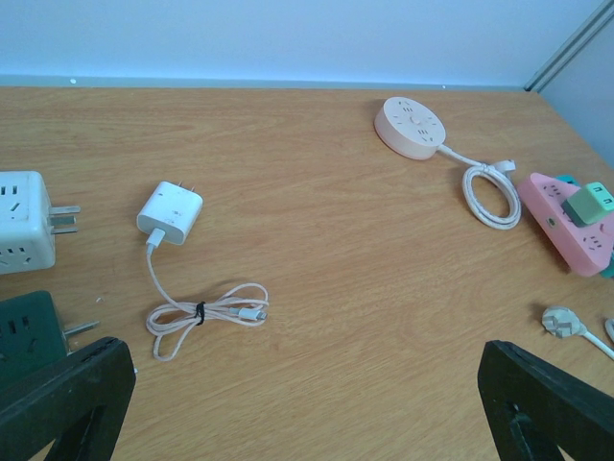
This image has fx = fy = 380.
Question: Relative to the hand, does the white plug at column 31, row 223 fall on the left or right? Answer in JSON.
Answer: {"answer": "left"}

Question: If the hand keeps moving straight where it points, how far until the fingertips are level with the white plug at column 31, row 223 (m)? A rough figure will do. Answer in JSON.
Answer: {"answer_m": 0.15}

